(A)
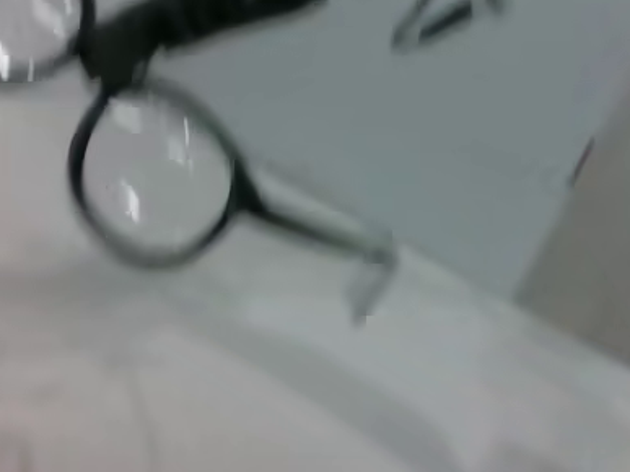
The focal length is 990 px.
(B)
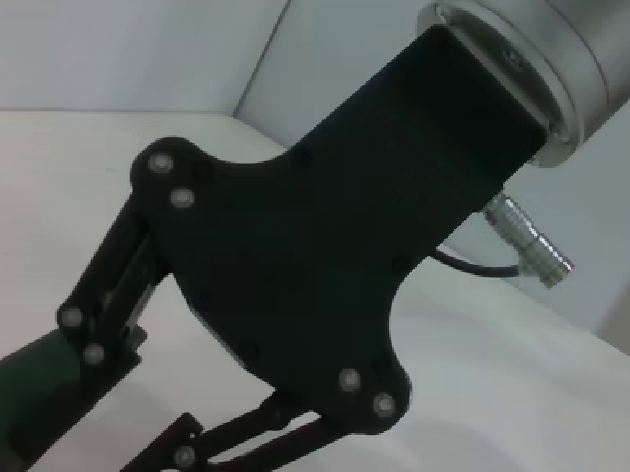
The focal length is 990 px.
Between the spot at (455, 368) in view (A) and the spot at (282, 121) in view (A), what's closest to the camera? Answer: The spot at (455, 368) in view (A) is in front.
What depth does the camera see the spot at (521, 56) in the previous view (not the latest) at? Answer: I'd estimate 79.0 centimeters.
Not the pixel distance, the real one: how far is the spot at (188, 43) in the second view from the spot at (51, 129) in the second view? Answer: Around 17.7 centimeters.
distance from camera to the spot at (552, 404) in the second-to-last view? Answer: 65.4 centimeters from the camera.
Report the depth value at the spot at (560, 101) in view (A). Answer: The depth is 78.6 centimeters.
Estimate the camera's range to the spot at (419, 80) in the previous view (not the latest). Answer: 82.0 centimeters.
